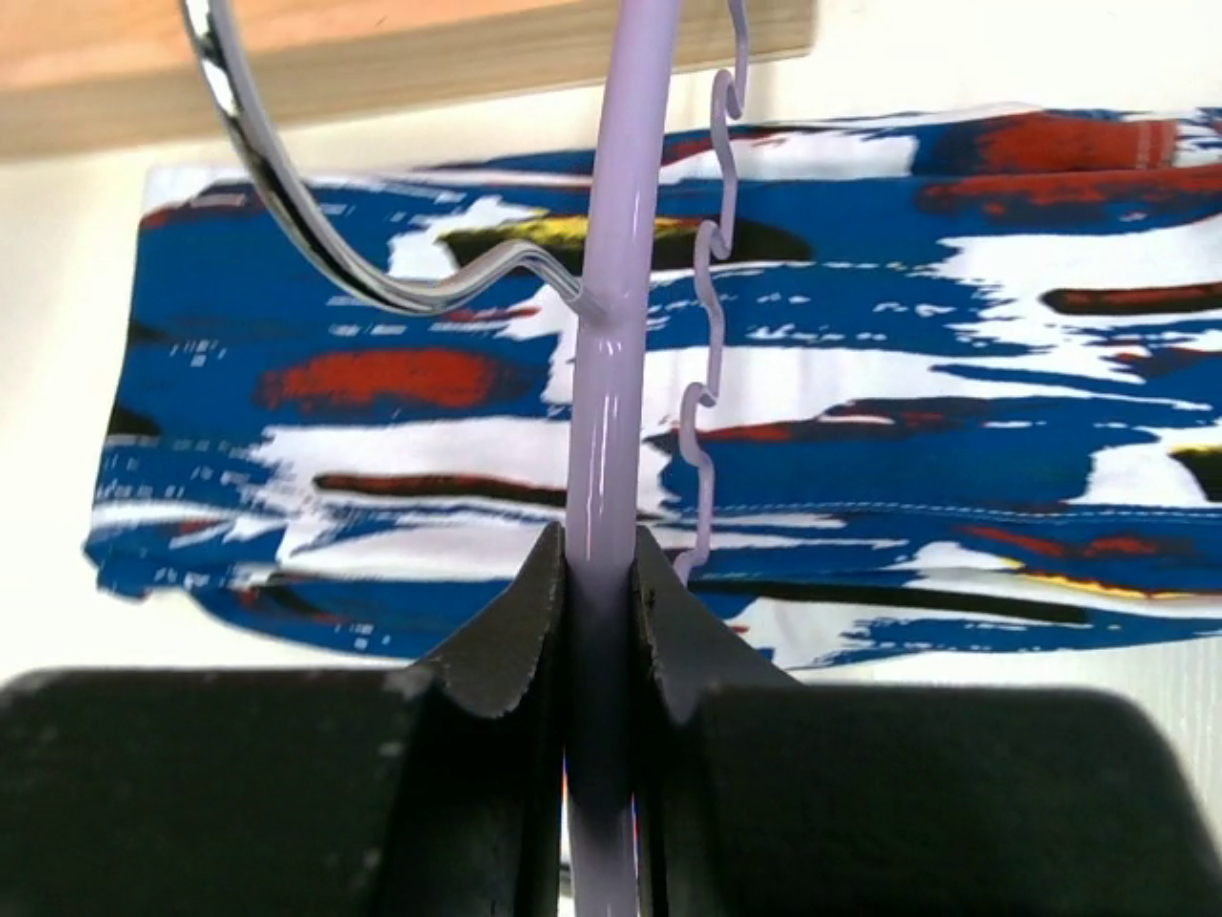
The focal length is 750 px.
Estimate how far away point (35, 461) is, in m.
0.37
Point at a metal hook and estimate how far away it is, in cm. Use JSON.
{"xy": [218, 77], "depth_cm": 6.8}
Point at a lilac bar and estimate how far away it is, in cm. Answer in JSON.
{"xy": [604, 447], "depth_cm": 12.1}
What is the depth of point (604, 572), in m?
0.12
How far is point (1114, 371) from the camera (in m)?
0.25
